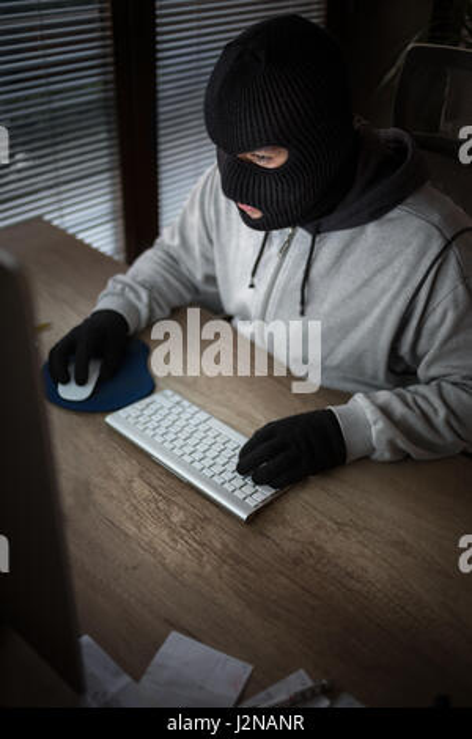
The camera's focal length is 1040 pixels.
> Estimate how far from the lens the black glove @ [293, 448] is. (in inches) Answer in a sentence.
The z-distance from the camera to the black glove @ [293, 448] is 58.0 in.
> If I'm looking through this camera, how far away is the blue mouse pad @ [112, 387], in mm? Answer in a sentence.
The estimated depth of the blue mouse pad @ [112, 387] from the camera is 1655 mm.
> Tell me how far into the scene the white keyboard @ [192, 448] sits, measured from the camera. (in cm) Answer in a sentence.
From where the picture was taken, the white keyboard @ [192, 448] is about 152.8 cm away.
